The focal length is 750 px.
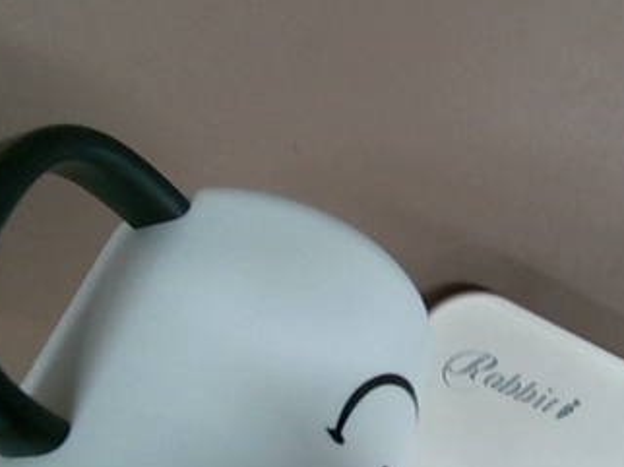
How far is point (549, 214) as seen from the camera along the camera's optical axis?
0.39 m

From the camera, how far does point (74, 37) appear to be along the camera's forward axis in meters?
0.37

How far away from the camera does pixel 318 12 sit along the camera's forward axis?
36.6 centimetres

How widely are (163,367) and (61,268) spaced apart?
28.2cm

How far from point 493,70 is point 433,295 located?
0.393 ft

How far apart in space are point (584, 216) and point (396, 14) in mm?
142

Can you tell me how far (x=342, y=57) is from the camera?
0.37m

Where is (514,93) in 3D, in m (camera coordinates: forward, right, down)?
(0.376, 0.101, -0.069)

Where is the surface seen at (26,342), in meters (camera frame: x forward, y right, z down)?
(0.407, -0.147, 0.058)

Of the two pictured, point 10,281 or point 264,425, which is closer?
point 264,425

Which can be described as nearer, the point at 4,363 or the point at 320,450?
the point at 320,450

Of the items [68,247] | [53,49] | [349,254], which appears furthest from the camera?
[68,247]

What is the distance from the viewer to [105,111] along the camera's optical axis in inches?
14.84

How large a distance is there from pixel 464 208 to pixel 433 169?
0.087 ft

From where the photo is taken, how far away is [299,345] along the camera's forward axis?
141 millimetres

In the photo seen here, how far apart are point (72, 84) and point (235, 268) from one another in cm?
25.3

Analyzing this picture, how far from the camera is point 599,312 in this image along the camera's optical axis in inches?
16.06

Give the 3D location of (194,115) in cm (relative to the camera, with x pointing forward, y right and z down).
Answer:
(37.8, -5.4, -5.5)

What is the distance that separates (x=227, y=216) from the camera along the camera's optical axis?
0.532ft

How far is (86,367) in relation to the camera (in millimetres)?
135

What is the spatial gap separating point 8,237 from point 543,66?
27.7 cm

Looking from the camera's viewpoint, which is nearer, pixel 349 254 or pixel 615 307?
pixel 349 254

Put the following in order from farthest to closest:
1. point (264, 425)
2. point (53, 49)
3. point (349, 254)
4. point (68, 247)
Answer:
point (68, 247) → point (53, 49) → point (349, 254) → point (264, 425)
